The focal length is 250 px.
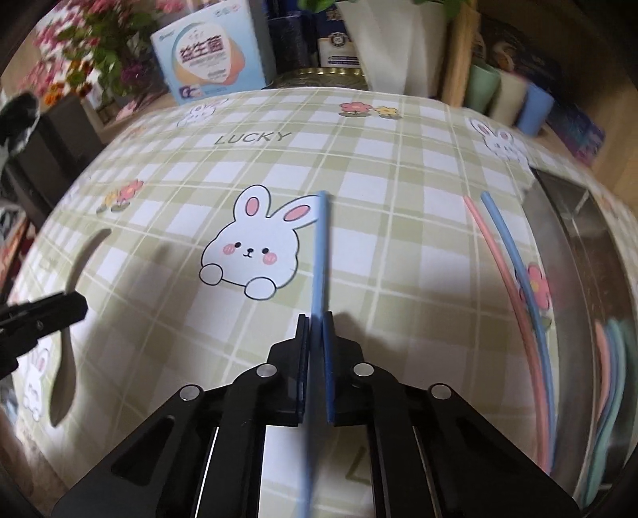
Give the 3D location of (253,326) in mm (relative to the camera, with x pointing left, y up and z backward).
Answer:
(34, -35, -133)

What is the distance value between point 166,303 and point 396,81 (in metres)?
0.412

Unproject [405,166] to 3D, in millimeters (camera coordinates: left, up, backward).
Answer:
(-80, 86, -195)

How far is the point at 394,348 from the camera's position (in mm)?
119

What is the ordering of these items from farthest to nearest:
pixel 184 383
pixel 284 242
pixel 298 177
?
pixel 298 177 > pixel 284 242 > pixel 184 383

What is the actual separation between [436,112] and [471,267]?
248 mm

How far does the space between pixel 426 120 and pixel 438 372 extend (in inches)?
11.16

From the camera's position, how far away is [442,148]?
0.689ft

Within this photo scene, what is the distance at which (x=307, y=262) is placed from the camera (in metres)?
0.152

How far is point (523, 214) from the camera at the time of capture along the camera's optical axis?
15.9cm

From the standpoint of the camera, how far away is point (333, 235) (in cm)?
16.0

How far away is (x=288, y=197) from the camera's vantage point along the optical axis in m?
0.184

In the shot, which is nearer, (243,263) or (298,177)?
(243,263)

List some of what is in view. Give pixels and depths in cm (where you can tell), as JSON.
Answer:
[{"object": "blue chopstick", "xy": [321, 247], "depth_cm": 15.5}, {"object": "metal tray", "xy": [578, 239]}, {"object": "pink chopstick", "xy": [503, 271], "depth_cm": 13.2}]

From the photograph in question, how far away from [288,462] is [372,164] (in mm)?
222

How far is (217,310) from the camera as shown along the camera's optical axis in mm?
139

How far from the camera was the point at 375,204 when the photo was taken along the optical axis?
17.2cm

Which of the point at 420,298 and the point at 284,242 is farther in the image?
the point at 284,242
